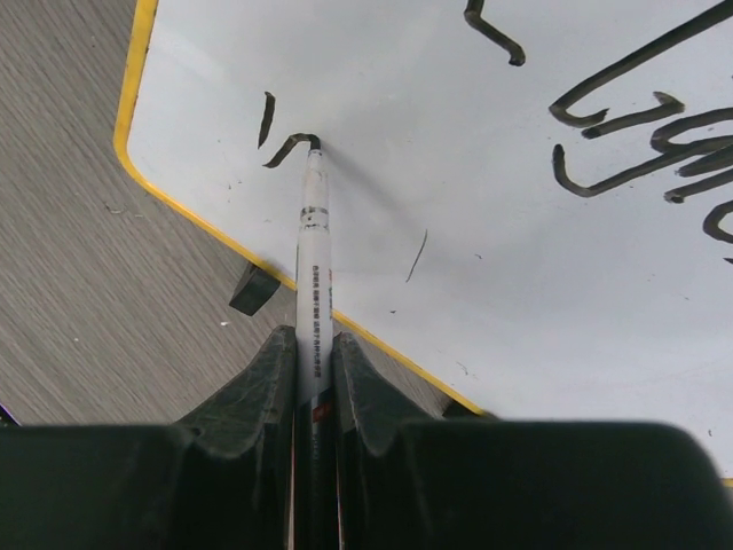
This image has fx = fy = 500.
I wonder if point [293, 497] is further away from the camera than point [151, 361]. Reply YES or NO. NO
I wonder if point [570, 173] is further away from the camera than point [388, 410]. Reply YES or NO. YES
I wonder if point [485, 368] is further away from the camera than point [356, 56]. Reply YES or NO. YES
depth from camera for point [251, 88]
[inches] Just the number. 5.9
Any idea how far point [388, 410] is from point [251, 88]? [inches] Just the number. 4.4
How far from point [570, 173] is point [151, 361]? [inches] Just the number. 8.8
